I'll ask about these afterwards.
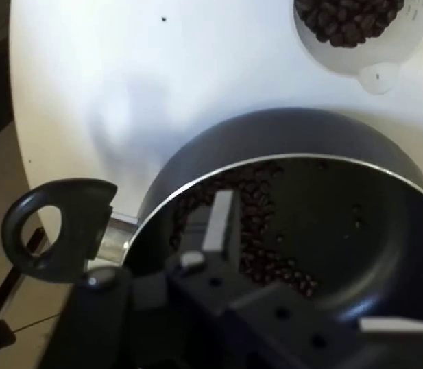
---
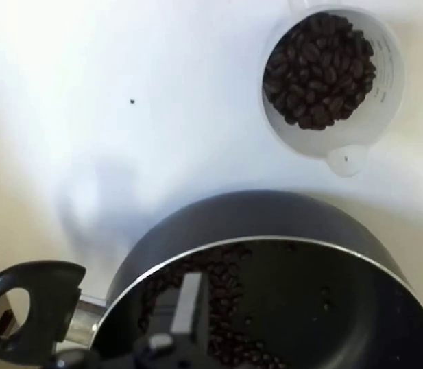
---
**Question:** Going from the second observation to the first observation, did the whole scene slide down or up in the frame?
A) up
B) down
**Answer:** A) up

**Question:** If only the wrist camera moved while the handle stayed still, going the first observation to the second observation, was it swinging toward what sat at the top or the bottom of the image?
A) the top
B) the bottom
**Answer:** A) the top

